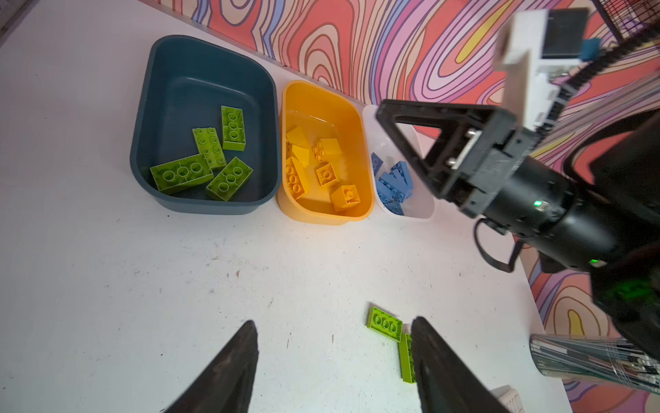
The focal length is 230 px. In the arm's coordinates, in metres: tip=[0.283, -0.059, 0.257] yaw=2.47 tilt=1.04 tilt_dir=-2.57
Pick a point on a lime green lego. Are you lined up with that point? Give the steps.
Lime green lego: at (232, 177)
Where the gripper would land if it went straight down: (231, 335)
Gap right in the picture ~ -0.038 m
Gap up in the picture ~ 0.189 m
Picture right, in the arm's axes = (cos(yaw), sin(yaw)) = (cos(2.47), sin(2.47)) = (-0.783, 0.622)
Picture up, in the arm's axes = (-sin(yaw), cos(yaw)) = (-0.622, -0.783)
Move = gap right * picture right + gap up * picture up = -0.038 * (-0.783, 0.622) + 0.189 * (-0.622, -0.783) = (-0.088, -0.172) m
Target = tip + move = (0.283, -0.059) + (-0.088, -0.172) = (0.195, -0.231) m
Distance to move = sqrt((-0.088)**2 + (-0.172)**2) = 0.193 m
Lined up (within 0.02 m)? 0.193 >= 0.02, so no
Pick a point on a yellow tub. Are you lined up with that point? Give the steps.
Yellow tub: at (315, 109)
Where the gripper would land if it went straight down: (231, 335)
Gap right in the picture ~ 0.084 m
Gap up in the picture ~ 0.376 m
Picture right, in the arm's axes = (cos(yaw), sin(yaw)) = (cos(2.47), sin(2.47)) = (-0.783, 0.622)
Picture up, in the arm's axes = (-sin(yaw), cos(yaw)) = (-0.622, -0.783)
Move = gap right * picture right + gap up * picture up = 0.084 * (-0.783, 0.622) + 0.376 * (-0.622, -0.783) = (-0.300, -0.242) m
Target = tip + move = (0.283, -0.059) + (-0.300, -0.242) = (-0.017, -0.301) m
Distance to move = sqrt((-0.300)**2 + (-0.242)**2) = 0.385 m
Lined up (within 0.02 m)? 0.385 >= 0.02, so no
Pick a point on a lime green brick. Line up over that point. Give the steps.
Lime green brick: at (186, 172)
Where the gripper would land if it went straight down: (231, 335)
Gap right in the picture ~ -0.094 m
Gap up in the picture ~ 0.179 m
Picture right, in the arm's axes = (cos(yaw), sin(yaw)) = (cos(2.47), sin(2.47)) = (-0.783, 0.622)
Picture up, in the arm's axes = (-sin(yaw), cos(yaw)) = (-0.622, -0.783)
Move = gap right * picture right + gap up * picture up = -0.094 * (-0.783, 0.622) + 0.179 * (-0.622, -0.783) = (-0.038, -0.199) m
Target = tip + move = (0.283, -0.059) + (-0.038, -0.199) = (0.245, -0.258) m
Distance to move = sqrt((-0.038)**2 + (-0.199)**2) = 0.203 m
Lined up before moving (within 0.02 m)? 0.203 >= 0.02, so no
